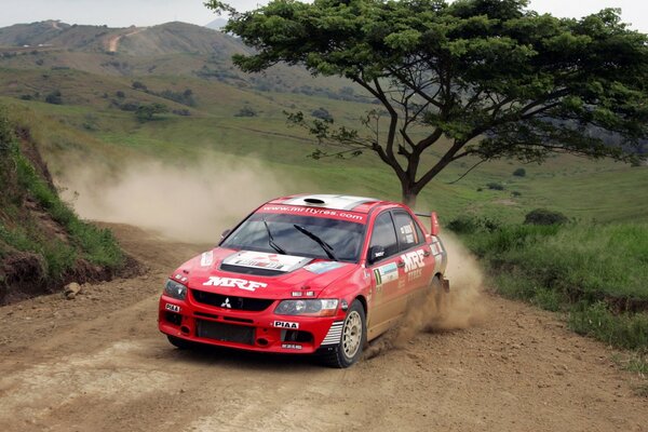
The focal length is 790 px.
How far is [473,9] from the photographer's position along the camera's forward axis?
71.7ft

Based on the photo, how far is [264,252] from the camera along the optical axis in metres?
8.38

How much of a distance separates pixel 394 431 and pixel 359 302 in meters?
2.16

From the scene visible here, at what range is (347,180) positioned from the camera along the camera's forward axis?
196 feet

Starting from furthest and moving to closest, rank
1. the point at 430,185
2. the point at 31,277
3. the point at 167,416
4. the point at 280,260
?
the point at 430,185, the point at 31,277, the point at 280,260, the point at 167,416

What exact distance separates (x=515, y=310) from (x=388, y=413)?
656 cm

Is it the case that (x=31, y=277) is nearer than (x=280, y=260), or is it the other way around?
(x=280, y=260)

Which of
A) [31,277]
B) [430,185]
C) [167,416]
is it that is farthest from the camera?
[430,185]

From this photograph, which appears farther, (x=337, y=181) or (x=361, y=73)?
(x=337, y=181)

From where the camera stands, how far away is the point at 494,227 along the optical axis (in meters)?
24.0

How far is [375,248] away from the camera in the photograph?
27.9 ft

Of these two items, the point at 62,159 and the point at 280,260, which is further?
the point at 62,159

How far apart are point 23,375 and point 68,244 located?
242 inches

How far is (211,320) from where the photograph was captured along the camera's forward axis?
7.34 m

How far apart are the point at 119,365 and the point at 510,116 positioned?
17710mm

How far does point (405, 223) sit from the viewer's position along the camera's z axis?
982cm

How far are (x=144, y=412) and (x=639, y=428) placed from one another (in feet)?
13.2

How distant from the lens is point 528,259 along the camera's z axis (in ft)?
50.2

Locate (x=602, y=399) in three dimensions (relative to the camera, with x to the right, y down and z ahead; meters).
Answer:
(2.60, 1.71, 7.40)

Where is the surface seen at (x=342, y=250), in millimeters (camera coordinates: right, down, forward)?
(201, 362, 8422)

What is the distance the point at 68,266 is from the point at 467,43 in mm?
12892

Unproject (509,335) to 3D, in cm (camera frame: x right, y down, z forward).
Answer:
(239, 154, 1022)

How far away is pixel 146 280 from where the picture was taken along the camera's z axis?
1273 cm
